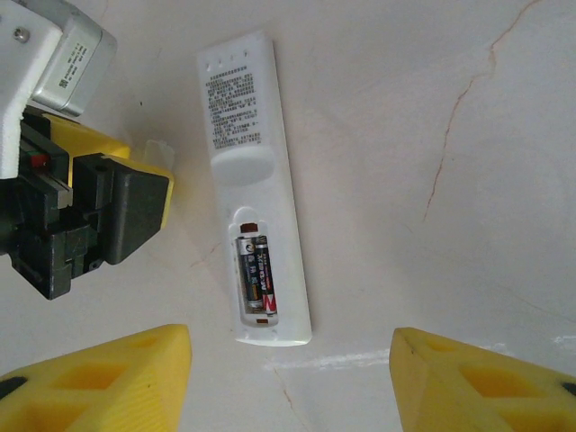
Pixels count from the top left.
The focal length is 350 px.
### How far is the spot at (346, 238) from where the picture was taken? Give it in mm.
202

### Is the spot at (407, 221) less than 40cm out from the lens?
yes

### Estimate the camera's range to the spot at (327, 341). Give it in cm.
21.3

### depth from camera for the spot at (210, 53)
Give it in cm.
20.6

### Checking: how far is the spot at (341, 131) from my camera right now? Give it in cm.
19.7

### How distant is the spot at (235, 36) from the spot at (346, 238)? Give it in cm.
14.0

